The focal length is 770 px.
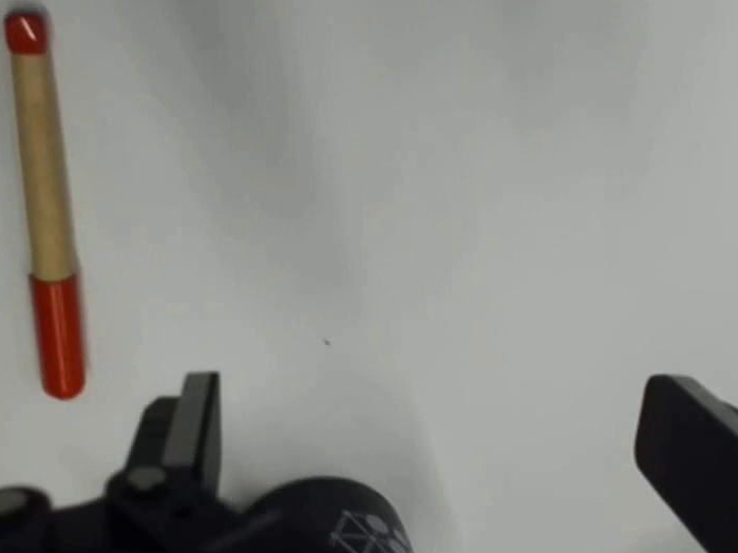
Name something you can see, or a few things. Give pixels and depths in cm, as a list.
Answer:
- marker (43, 196): 24.7 cm

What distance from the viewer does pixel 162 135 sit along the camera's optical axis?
0.846 feet

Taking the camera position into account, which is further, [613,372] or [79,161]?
[613,372]

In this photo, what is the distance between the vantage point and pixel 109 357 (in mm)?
284

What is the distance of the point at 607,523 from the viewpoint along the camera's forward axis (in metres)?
0.381

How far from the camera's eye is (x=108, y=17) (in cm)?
24.0

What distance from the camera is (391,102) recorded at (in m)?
0.273

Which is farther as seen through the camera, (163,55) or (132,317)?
(132,317)

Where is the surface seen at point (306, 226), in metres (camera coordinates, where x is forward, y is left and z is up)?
(0.283, 0.023, 0.018)

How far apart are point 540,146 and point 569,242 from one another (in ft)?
0.139

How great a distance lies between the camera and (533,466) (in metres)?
0.356

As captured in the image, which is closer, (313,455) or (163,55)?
(163,55)

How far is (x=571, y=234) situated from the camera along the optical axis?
12.28 inches

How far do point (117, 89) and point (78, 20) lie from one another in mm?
23

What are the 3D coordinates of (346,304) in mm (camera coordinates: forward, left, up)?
(299, 9, -11)

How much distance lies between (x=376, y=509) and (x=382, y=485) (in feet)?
0.074

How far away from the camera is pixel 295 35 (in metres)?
0.257

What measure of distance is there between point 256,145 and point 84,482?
0.155 metres
